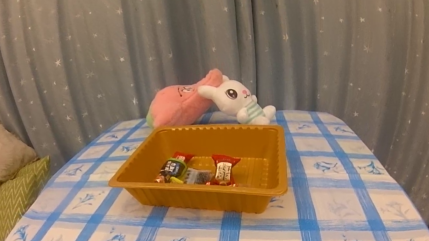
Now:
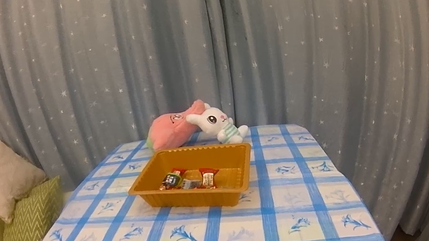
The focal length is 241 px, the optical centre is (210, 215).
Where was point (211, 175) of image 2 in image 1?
[228, 166]
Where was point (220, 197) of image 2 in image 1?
[241, 199]
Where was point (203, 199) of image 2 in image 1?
[216, 200]
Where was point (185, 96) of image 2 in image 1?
[198, 68]
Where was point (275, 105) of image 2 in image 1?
[305, 89]
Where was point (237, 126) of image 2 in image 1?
[261, 106]
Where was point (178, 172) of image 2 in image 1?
[182, 158]
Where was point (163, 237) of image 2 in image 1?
out of view
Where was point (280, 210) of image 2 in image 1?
[326, 226]
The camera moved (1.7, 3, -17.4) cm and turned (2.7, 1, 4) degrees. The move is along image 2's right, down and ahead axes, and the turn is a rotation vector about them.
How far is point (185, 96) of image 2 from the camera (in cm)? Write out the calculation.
In image 1: (198, 68)
Lens distortion: too large to triangulate
Depth by eye ≈ 98.8 cm
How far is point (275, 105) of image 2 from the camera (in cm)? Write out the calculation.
In image 1: (305, 89)
Lens distortion: too large to triangulate
Depth by eye ≈ 92.2 cm
